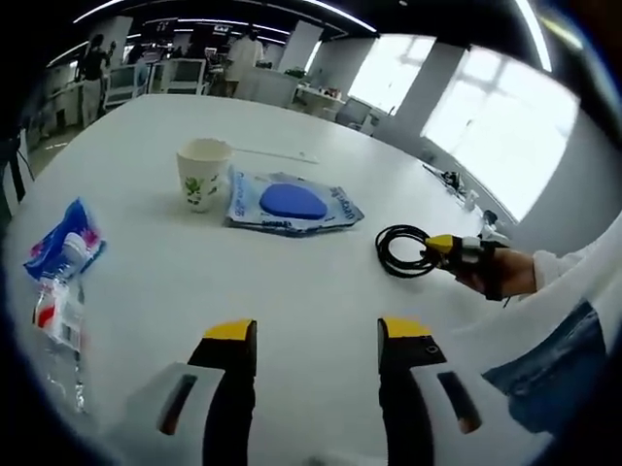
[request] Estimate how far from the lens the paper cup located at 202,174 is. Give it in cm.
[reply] About 20.2 centimetres from the camera.
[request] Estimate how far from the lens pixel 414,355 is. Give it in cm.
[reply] About 7.0 centimetres from the camera.
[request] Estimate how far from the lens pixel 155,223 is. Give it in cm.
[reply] About 19.7 centimetres from the camera.
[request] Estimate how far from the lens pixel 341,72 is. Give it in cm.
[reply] About 403.5 centimetres from the camera.
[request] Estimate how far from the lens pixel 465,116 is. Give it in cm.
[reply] About 176.4 centimetres from the camera.
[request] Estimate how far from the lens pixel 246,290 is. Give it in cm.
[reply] About 19.7 centimetres from the camera.
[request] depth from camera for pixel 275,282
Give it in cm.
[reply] Pixel 275,282 sits about 21.8 centimetres away.
